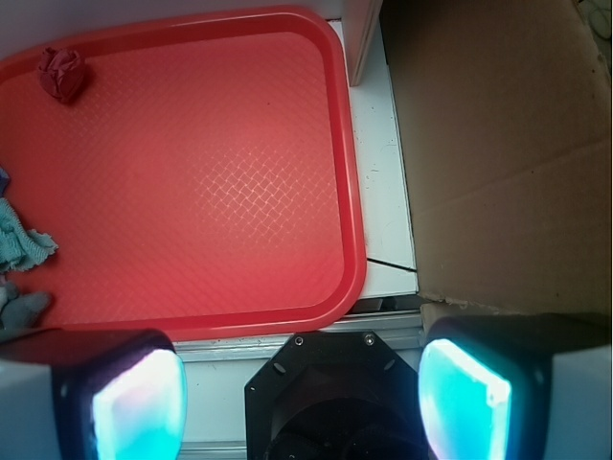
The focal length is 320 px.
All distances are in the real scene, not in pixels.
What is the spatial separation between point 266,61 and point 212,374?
32.3 cm

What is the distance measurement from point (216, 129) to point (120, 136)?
0.104 metres

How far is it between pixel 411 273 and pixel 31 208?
40.2 centimetres

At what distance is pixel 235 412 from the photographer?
31.1cm

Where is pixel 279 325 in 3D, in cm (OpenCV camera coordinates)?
(-1.1, 8.6, 29.9)

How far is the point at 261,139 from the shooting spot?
317 mm

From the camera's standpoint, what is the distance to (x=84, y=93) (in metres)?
0.325

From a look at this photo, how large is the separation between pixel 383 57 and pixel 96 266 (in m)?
0.368

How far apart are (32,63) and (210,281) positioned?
0.320 m

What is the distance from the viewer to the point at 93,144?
1.057 ft

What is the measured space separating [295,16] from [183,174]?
194mm

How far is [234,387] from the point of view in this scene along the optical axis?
1.021 feet

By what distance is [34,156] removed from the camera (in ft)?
1.054

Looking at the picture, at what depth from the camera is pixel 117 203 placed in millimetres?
318

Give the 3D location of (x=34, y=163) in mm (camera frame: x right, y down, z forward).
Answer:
(-278, -77, 321)

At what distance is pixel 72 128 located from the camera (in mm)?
323

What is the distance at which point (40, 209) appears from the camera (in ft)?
1.041

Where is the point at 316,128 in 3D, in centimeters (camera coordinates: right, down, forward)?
(2.5, -10.6, 31.6)
